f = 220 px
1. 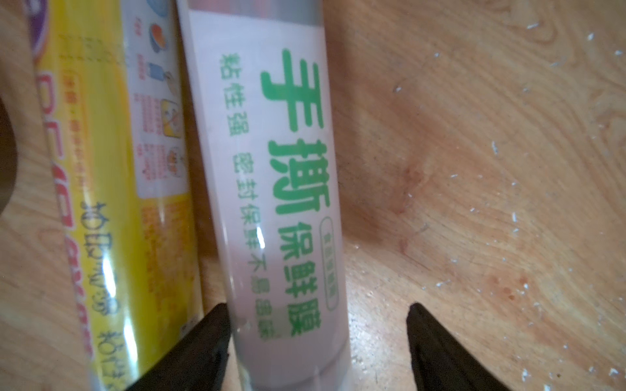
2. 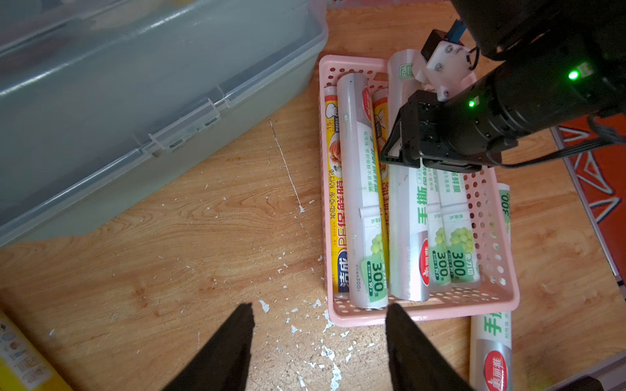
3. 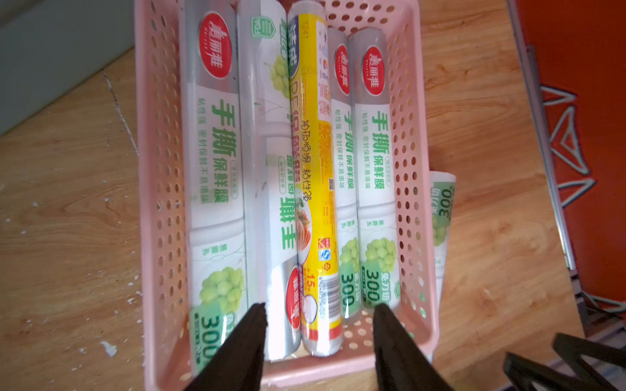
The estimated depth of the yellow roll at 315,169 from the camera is 20 cm.
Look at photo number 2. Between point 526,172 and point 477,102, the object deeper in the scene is point 526,172.
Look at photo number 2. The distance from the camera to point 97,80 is 16 cm.
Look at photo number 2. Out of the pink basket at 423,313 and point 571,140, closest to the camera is the pink basket at 423,313.
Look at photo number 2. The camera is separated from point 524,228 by 40 cm.
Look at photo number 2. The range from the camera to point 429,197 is 33 cm.
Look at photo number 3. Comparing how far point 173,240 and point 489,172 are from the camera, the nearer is point 173,240.
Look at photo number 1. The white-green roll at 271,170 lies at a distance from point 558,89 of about 16 cm.
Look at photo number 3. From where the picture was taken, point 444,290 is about 31 cm away.
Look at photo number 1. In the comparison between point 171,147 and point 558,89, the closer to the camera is point 171,147.
